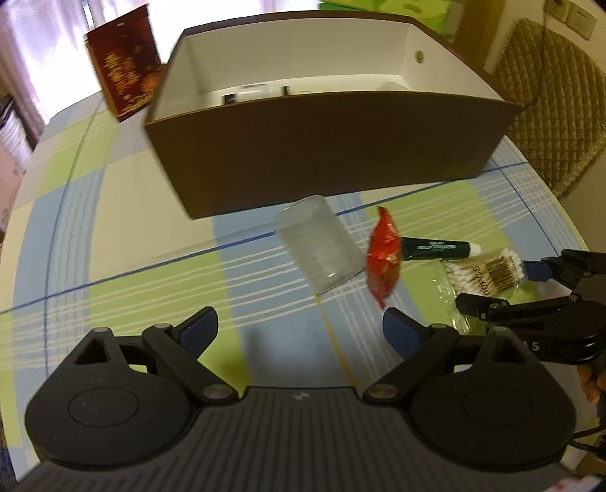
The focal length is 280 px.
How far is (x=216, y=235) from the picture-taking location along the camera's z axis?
0.809 feet

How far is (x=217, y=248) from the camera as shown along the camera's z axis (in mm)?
241

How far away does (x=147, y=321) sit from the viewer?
206 millimetres

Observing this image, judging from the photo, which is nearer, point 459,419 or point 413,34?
point 459,419

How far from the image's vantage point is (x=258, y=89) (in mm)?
245

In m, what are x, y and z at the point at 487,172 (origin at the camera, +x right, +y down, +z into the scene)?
(0.232, -0.090, 0.296)

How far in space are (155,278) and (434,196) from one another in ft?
0.94

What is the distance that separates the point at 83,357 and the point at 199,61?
38.5 cm

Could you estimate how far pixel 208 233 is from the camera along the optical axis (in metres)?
0.25

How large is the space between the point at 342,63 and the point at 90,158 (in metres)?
0.39

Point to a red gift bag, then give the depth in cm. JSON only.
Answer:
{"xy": [125, 68], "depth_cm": 27.3}

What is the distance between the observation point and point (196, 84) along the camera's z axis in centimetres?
33.5

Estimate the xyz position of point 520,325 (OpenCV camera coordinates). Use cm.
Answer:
(14.2, 5.3, 13.9)

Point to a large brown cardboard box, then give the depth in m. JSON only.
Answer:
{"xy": [333, 151], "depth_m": 0.214}

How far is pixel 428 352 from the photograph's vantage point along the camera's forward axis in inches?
3.04

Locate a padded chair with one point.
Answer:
(549, 114)

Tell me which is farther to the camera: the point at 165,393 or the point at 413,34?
the point at 413,34

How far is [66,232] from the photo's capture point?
24.2cm

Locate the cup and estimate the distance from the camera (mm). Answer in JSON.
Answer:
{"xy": [318, 250], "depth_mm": 241}

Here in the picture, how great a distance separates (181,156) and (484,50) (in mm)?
979

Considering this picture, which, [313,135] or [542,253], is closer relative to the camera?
[313,135]
